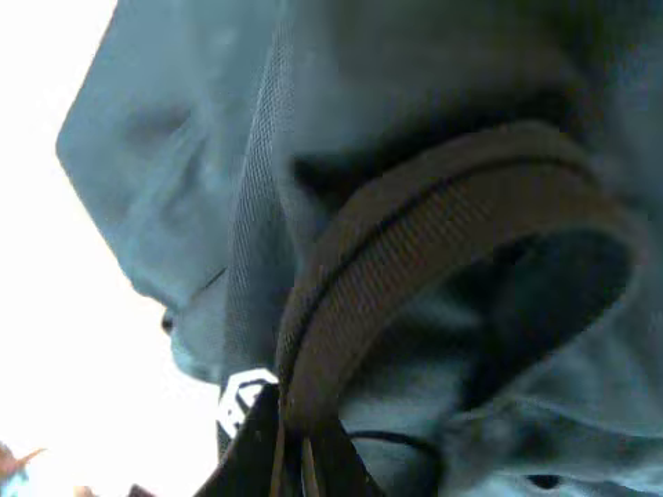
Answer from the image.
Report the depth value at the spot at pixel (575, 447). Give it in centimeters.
17.1 cm
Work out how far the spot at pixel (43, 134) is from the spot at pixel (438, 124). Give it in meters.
0.212 m
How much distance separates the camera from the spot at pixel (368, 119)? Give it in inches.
5.0 in
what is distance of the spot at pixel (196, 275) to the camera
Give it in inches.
7.7 in
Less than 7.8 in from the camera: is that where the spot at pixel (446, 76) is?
yes
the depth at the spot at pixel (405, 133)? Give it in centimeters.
13.0 cm
